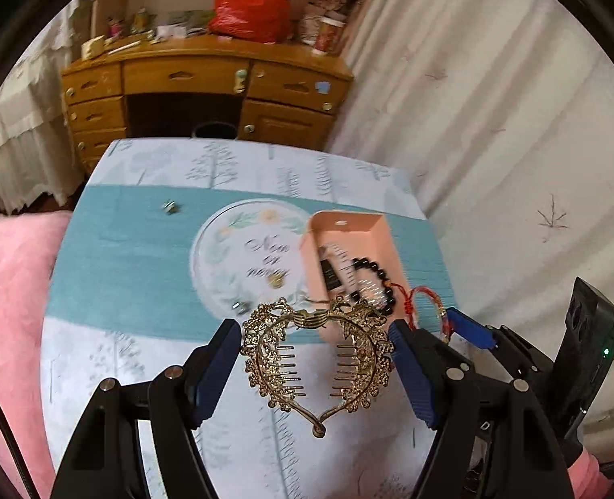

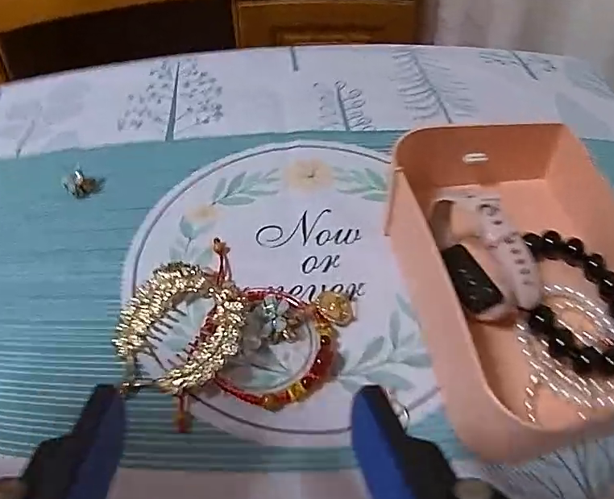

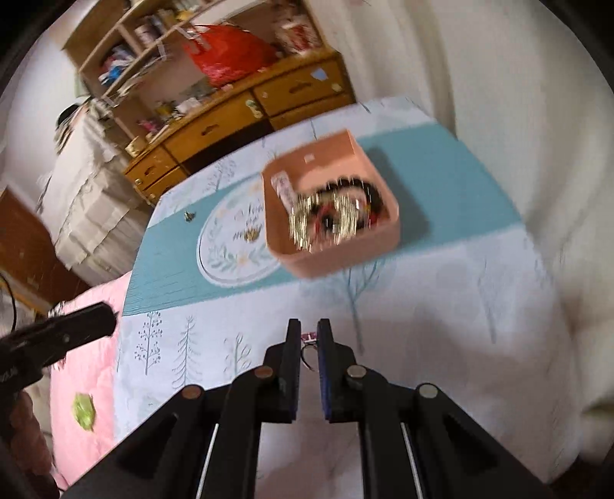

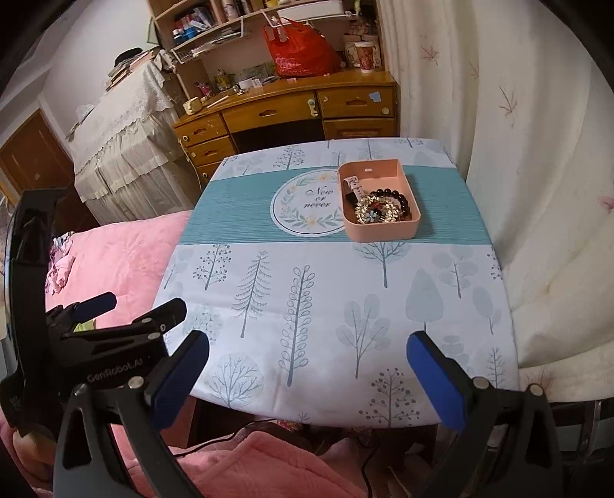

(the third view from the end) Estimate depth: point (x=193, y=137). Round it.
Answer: 34 centimeters
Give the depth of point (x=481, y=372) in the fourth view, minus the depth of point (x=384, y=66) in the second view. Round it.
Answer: -17 centimeters
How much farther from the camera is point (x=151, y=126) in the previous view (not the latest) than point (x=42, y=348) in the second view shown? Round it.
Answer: 81 centimeters
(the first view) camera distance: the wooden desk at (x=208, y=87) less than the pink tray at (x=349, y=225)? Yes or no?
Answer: no
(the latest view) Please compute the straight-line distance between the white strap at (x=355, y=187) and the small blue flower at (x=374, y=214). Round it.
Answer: 6 centimeters
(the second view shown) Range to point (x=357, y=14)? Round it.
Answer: 84 centimeters
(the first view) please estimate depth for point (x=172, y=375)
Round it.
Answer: 7 centimeters
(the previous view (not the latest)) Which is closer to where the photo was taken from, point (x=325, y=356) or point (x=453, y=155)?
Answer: point (x=325, y=356)
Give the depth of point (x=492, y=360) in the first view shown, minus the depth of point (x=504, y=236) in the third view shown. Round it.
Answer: 12 centimeters
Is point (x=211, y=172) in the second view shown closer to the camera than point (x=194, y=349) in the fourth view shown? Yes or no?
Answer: no
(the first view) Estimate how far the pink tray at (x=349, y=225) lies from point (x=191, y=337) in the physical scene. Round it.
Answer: 27 centimeters
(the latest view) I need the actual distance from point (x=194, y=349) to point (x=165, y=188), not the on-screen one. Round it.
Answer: 162 centimeters
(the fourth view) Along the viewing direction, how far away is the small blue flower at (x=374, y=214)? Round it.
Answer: 38 centimeters
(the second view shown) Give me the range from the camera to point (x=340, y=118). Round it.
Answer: 36 centimeters
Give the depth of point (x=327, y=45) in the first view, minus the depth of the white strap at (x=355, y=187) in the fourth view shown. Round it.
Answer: 36 centimeters
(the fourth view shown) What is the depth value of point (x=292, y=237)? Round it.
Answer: 43 centimeters
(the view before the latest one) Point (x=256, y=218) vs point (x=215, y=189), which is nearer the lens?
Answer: point (x=256, y=218)
